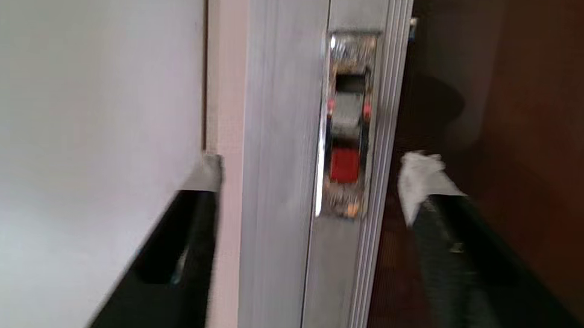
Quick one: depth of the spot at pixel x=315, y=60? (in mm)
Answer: Close to 172 millimetres.
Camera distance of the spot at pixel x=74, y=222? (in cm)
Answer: The depth is 48.5 centimetres.
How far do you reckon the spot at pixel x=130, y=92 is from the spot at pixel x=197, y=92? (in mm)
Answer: About 81 millimetres apart.
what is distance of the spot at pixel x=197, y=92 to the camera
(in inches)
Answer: About 16.8 inches.
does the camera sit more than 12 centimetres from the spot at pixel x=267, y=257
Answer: yes
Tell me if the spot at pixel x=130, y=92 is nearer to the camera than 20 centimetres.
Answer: no
